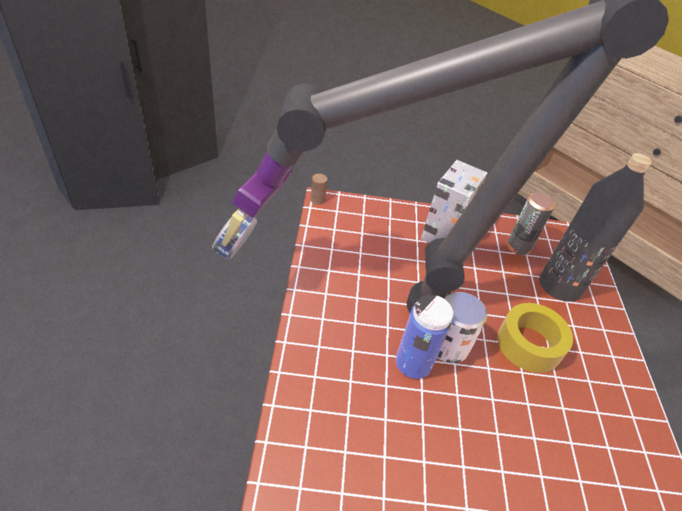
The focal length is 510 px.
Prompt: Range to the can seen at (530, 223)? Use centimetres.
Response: Its depth is about 101.8 cm.

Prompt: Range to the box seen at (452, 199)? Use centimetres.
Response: Its depth is about 98.2 cm.

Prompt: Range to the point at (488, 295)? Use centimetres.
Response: Its depth is about 99.8 cm.

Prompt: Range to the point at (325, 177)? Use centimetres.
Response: Its depth is about 109.9 cm.

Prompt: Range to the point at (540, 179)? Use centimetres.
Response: Its depth is about 218.7 cm.

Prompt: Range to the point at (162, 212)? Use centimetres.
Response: Its depth is about 220.3 cm.

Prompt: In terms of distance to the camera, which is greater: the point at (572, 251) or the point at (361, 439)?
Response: That's the point at (572, 251).

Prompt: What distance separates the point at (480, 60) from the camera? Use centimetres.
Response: Roughly 59.5 cm.

